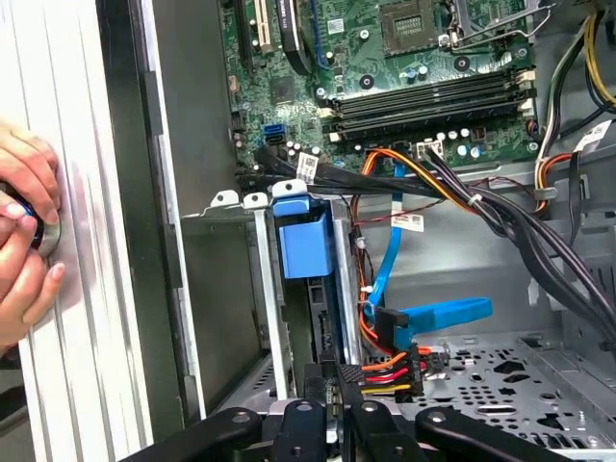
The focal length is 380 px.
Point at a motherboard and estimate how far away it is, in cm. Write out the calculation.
Position in the image: (337, 79)
Endpoints: (228, 85), (533, 85)
Size in pixels = 533 − 228 = 305 px
Physical size ≈ 24.7 cm
Distance from the camera = focal length × physical size / size in pixels = 380 × 24.7 / 305 = 30.8 cm
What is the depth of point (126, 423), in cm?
39.5
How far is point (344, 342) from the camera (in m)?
0.197
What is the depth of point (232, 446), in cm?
9.8
